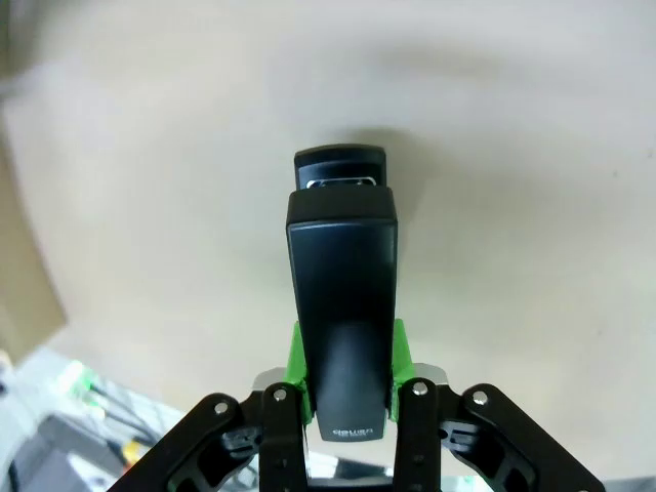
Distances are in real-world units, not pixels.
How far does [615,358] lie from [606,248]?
87 mm

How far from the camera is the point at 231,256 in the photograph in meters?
0.227

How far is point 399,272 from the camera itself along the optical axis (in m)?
0.204

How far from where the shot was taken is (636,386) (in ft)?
0.643

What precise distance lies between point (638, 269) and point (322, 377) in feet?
0.624

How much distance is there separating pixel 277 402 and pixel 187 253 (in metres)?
0.159

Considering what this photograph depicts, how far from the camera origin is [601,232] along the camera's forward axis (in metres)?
0.163

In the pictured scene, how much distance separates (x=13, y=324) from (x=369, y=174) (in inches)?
13.17

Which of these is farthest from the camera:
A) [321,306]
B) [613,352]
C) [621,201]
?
[613,352]

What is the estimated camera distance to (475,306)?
0.202 meters

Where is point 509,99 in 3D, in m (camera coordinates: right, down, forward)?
(0.084, -0.071, 0.149)

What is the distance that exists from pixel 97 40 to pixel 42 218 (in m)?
0.170

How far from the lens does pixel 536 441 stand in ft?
0.264

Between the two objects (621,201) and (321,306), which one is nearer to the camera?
(321,306)

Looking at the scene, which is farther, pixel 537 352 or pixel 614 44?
pixel 537 352

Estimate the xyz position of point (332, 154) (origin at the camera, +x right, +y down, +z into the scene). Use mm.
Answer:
(2, -33, 122)

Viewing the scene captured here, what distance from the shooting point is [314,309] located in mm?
107

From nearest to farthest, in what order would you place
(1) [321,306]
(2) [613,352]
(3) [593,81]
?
(1) [321,306] < (3) [593,81] < (2) [613,352]

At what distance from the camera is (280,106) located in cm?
17.7

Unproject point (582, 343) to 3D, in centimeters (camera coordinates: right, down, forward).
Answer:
(16.1, 5.7, 19.4)

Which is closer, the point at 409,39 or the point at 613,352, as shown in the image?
the point at 409,39

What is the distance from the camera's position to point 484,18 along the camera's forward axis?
13.4cm

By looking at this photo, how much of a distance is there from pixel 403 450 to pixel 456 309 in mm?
135
